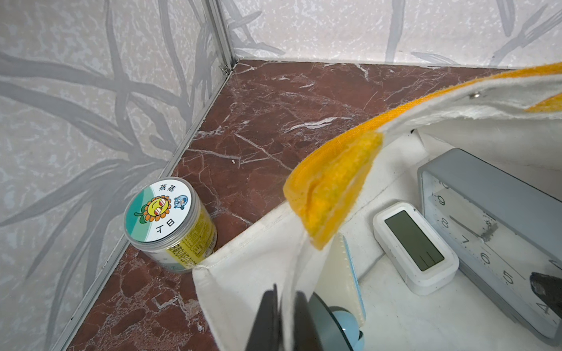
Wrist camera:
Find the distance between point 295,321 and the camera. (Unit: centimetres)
8.1 cm
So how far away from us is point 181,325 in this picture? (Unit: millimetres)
321 mm
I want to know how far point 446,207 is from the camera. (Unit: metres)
0.267 m
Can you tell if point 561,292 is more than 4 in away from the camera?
yes
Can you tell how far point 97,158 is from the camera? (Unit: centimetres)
39.4 cm
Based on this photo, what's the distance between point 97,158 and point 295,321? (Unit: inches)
16.5 in
